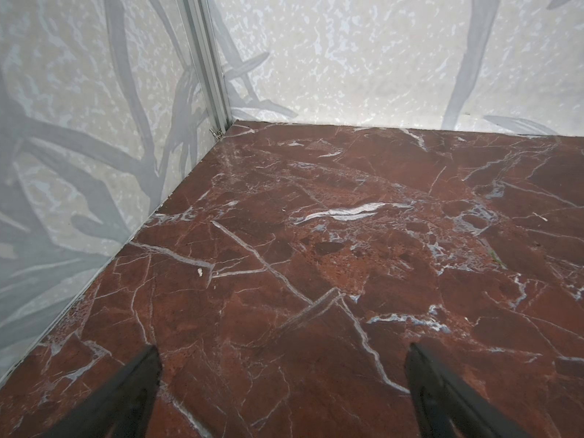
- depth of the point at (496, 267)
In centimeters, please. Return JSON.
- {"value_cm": 21.1}
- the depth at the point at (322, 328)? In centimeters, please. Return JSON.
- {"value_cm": 18.5}
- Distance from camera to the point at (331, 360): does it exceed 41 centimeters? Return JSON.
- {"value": false}
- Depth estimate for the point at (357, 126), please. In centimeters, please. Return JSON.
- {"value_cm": 39.1}
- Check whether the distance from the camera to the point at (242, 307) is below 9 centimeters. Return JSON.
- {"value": false}
